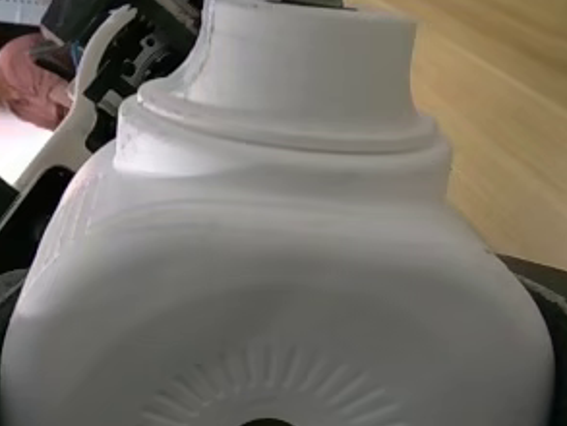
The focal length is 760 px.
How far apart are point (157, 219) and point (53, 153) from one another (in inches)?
6.99

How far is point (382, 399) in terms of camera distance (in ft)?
0.247

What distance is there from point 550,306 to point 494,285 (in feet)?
0.039

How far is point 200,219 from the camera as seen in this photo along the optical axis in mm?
68

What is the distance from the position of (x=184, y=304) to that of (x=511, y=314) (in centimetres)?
3.1

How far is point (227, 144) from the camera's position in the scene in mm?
72

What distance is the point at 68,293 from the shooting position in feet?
0.218

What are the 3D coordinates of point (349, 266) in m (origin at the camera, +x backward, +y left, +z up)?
(-0.070, -0.006, -0.005)

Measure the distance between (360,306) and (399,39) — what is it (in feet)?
0.084

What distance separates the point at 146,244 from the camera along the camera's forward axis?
67 millimetres

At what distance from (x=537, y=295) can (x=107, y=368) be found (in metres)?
0.047

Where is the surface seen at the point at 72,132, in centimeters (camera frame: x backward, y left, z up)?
(-23.4, 6.7, 2.6)

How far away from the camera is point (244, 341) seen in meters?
0.071

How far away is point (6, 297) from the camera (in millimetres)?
82

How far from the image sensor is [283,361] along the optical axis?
0.072m

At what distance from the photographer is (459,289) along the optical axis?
7.2cm

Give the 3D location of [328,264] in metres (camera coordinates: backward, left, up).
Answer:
(-0.069, -0.004, -0.005)
